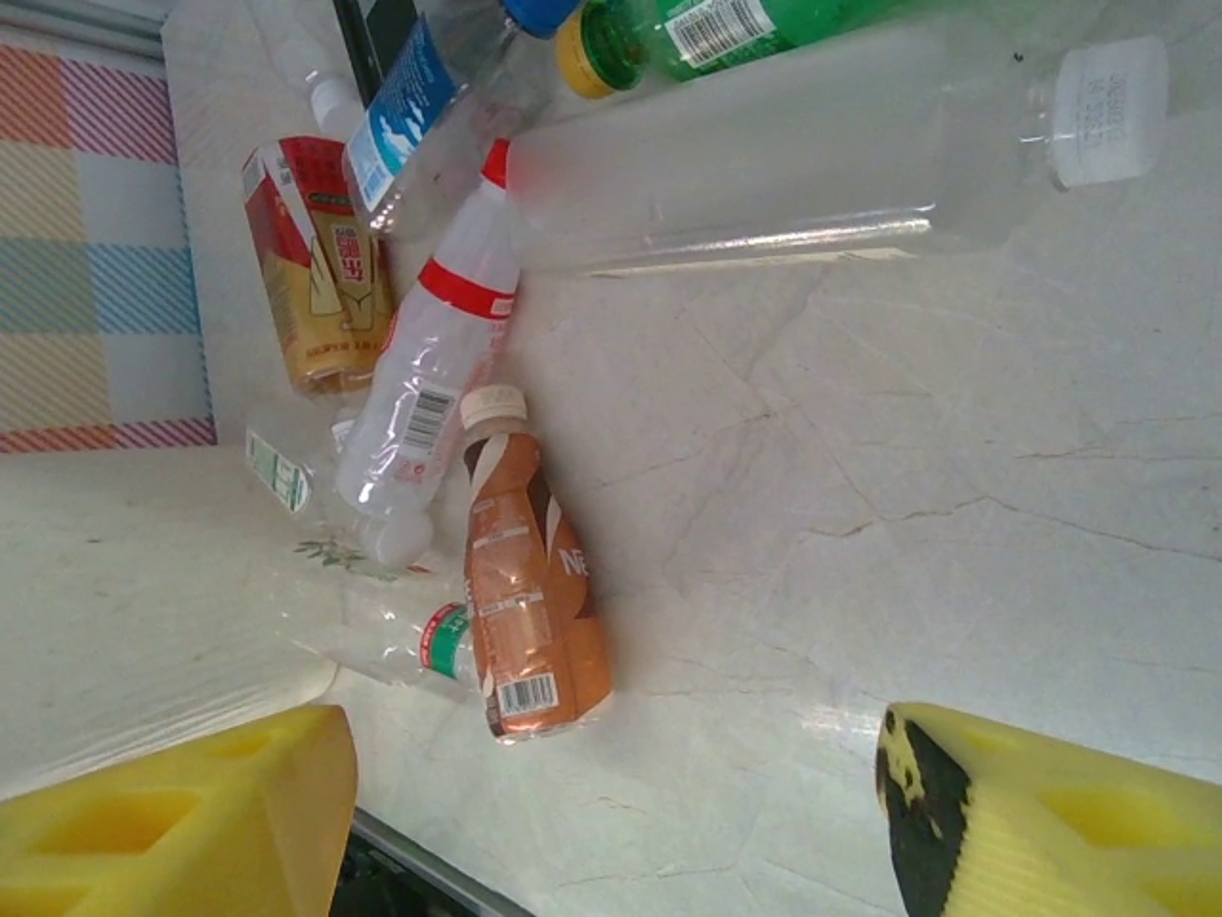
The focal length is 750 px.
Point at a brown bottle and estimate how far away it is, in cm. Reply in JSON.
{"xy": [541, 644], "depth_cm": 32.1}
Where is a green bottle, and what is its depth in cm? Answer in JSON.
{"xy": [684, 39], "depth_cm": 23.0}
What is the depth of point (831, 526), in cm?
27.2
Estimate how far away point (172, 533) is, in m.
0.456
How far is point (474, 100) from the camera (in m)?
0.323
